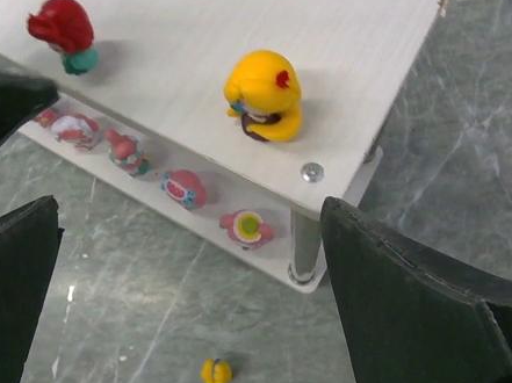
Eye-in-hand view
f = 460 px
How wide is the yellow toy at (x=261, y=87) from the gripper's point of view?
1.5 in
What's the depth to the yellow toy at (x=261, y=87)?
8.5 in
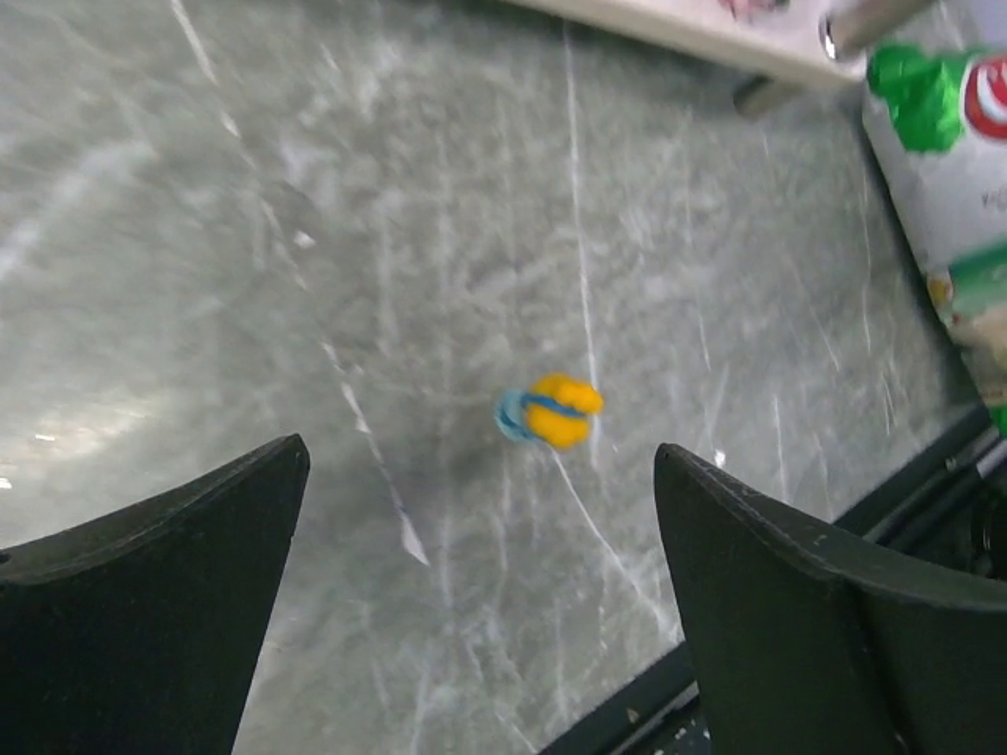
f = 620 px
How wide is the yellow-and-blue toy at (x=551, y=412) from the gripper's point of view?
1.1 in
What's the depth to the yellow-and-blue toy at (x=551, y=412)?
10.0 in
